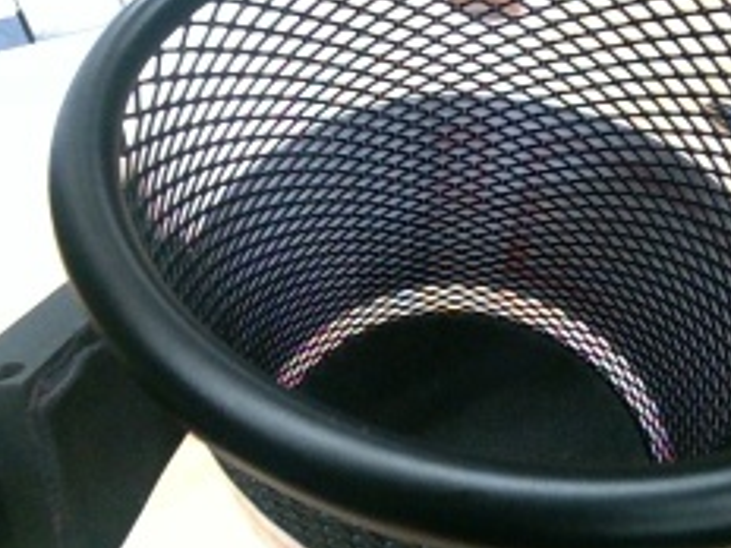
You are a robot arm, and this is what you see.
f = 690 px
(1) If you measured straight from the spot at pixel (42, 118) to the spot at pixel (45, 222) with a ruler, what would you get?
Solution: Just about 0.082m.
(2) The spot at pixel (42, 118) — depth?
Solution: It's 0.369m away.
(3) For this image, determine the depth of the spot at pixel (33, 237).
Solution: Looks like 0.309m.
